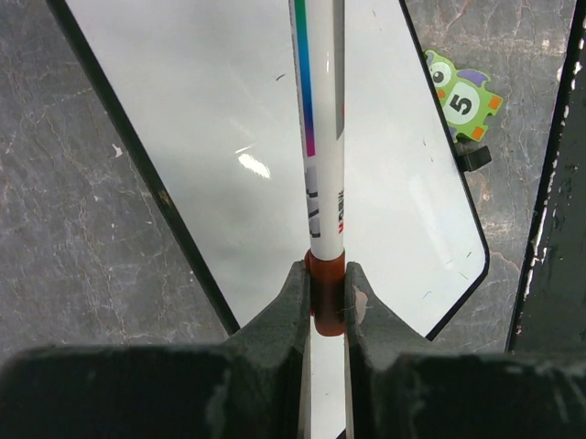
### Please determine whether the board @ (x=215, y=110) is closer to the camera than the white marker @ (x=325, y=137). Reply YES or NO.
NO.

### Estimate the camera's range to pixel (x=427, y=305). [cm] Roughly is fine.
26 centimeters from the camera.

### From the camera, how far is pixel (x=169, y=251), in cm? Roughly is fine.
It's 36 centimeters away.

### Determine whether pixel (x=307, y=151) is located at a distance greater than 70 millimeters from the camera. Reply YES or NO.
YES.

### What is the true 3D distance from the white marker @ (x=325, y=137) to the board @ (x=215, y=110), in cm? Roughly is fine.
approx 11 centimeters

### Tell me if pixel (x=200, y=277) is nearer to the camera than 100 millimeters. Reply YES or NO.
NO.

